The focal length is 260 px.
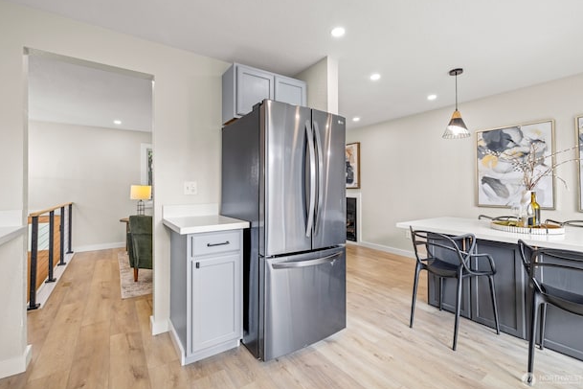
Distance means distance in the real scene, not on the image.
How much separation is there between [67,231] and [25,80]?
4055 millimetres

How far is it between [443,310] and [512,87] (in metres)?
2.93

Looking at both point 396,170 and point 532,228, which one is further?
point 396,170

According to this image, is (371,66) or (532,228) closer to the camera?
(532,228)

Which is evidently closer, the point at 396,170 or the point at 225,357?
the point at 225,357

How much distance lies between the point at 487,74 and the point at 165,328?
4.21m

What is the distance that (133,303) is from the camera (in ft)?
9.20

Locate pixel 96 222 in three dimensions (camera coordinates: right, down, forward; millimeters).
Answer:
(-3882, 558, 5155)

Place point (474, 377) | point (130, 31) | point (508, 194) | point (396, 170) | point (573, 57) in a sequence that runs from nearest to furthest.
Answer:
point (474, 377)
point (130, 31)
point (573, 57)
point (508, 194)
point (396, 170)

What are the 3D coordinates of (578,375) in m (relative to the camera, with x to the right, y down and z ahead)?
(1.87, 1.17, 1.77)

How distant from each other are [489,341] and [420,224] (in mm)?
1040

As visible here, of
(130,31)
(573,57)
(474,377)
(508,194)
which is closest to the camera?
(474,377)

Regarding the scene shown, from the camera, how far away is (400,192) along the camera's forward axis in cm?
482

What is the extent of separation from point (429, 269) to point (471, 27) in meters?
2.00

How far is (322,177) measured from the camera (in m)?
2.00

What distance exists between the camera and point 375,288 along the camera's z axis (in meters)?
3.26

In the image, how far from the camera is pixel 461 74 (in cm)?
299

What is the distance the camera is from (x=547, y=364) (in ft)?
6.09

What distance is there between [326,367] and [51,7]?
314 centimetres

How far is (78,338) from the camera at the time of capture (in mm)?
2125

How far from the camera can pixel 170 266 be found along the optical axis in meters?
2.27

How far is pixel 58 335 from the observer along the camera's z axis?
2160 millimetres

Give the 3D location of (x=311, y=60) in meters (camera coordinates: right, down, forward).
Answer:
(0.19, -1.31, 2.58)
